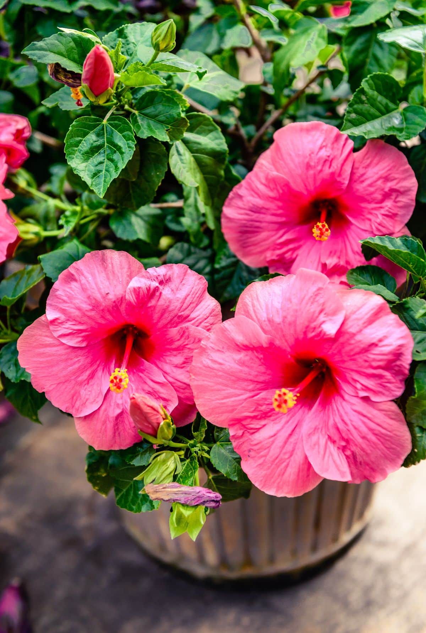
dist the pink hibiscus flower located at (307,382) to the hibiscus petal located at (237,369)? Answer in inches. approx 1.7 inches
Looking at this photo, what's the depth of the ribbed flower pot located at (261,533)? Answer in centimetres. Depth: 75.3 centimetres.
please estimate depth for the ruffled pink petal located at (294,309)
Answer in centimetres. 49.4 centimetres from the camera.
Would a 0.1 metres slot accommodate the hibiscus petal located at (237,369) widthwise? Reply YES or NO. YES
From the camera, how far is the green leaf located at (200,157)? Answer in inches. The green leaf located at (200,157) sits about 22.7 inches away.
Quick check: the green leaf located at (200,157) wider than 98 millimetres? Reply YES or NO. NO
